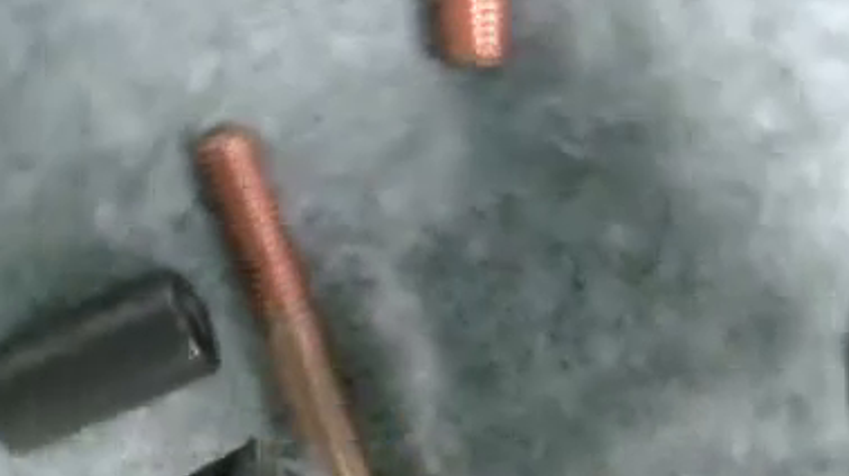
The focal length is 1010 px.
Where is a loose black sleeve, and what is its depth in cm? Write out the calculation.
Location: (90, 362)
Edge pixels: (70, 306), (116, 416)
Apparent size = sqrt((116 - 70)**2 + (416 - 306)**2) = 119 px
Actual size ~ 1.8 cm
Depth = focal length * actual size / apparent size = 1010 * 1.8 / 119 = 15.3 cm
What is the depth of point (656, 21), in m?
0.142
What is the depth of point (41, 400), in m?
0.151
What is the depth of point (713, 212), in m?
0.150
